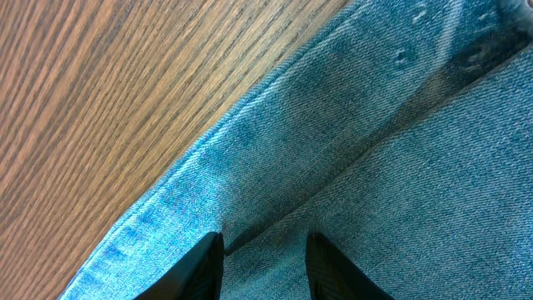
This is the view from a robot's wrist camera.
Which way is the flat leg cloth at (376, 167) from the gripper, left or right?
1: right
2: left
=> 1: right
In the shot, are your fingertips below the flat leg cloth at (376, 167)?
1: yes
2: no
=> 1: yes
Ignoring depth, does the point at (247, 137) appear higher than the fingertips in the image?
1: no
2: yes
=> 2: yes
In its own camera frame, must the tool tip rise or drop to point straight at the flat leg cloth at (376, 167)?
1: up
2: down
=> 1: up
